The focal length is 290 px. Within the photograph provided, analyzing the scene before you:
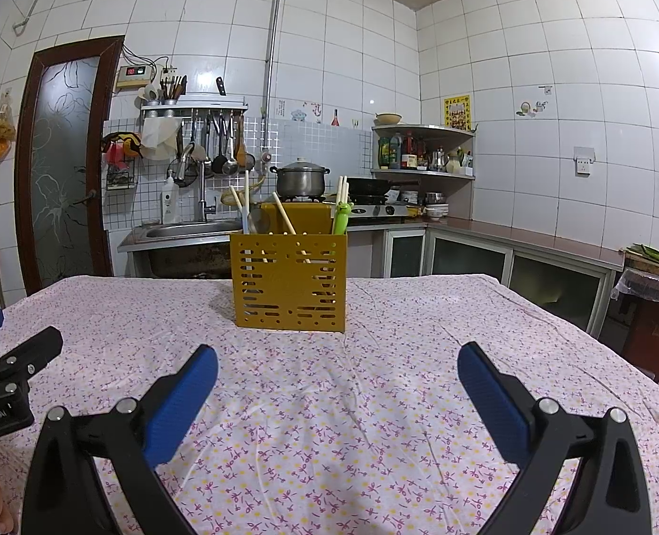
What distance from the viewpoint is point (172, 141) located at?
1201 mm

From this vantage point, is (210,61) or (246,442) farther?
(210,61)

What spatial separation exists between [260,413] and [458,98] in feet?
7.651

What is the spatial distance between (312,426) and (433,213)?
187.2cm

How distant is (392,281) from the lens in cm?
58.9

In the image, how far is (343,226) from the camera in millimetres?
412

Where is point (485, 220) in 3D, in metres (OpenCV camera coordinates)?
(1.088, -0.326, 1.820)

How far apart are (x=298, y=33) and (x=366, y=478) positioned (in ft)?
7.002

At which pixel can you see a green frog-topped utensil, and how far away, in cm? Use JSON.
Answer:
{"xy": [341, 218], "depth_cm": 41.0}

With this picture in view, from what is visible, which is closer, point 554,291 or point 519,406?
point 519,406

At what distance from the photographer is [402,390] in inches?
10.21

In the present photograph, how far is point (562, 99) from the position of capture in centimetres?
112.0

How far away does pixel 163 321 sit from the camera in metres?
0.382

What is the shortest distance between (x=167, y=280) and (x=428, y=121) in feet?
7.430

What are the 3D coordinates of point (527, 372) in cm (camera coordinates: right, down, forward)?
(22.3, 12.1, 26.0)

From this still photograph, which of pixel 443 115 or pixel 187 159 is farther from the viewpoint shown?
pixel 443 115

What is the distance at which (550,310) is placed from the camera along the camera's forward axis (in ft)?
3.466

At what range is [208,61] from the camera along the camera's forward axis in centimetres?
125.9
